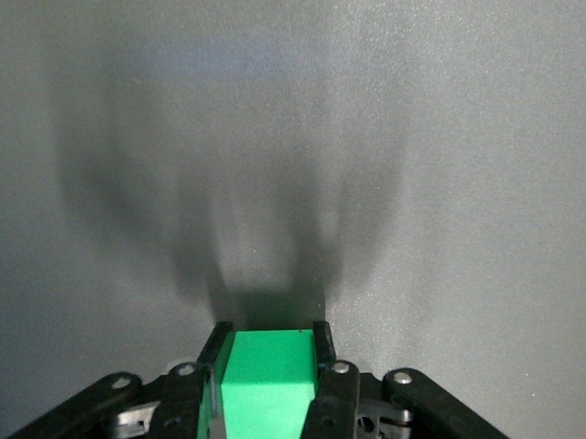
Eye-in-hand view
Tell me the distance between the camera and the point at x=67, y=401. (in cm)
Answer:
10.1 centimeters
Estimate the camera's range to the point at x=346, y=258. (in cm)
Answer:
15.4 centimeters
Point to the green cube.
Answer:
x=266, y=374
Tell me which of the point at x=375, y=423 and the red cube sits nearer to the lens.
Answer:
no red cube visible
